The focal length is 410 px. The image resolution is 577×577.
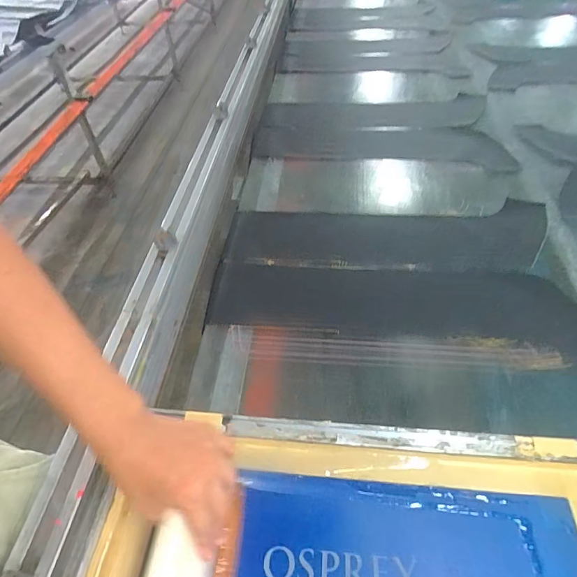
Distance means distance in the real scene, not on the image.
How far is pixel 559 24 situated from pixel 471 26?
11.79 inches

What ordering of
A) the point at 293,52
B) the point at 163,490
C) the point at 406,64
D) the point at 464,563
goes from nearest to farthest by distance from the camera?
the point at 163,490 < the point at 464,563 < the point at 406,64 < the point at 293,52

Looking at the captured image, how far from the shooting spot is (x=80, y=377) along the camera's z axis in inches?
13.69

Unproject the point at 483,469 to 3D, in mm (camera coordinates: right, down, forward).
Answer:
(220, 204, 459)

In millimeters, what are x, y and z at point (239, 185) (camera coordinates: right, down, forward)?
(-118, -246, 968)

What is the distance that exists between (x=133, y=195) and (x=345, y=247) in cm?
146.7

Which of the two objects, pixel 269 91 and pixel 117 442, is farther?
pixel 269 91

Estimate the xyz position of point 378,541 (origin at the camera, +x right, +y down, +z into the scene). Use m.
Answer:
(0.094, 0.264, 0.423)

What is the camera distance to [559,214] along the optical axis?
2.436 feet

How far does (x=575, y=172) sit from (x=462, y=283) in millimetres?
390

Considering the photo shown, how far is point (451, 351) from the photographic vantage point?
1.838 ft

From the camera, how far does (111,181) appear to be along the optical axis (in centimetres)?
189.4

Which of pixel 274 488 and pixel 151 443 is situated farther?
pixel 274 488

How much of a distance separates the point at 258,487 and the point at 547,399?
0.370 meters

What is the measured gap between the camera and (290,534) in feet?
1.423

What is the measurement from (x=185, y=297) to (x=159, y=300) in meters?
0.044

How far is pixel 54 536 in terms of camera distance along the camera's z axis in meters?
0.424

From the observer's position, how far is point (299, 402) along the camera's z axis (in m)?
0.542

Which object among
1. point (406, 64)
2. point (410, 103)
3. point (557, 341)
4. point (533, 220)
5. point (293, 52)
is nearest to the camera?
point (557, 341)

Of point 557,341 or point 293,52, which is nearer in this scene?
point 557,341

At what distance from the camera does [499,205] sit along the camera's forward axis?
0.742 metres

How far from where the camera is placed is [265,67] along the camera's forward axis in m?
1.258

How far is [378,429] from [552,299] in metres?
0.338
